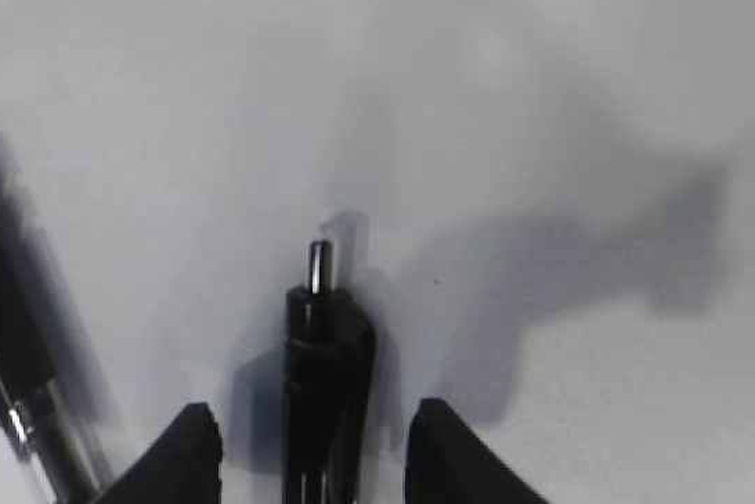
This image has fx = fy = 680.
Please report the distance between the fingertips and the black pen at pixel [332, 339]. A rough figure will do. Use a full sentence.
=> Distance from the claw tips to the black pen at pixel [332, 339] is estimated at 17 millimeters.
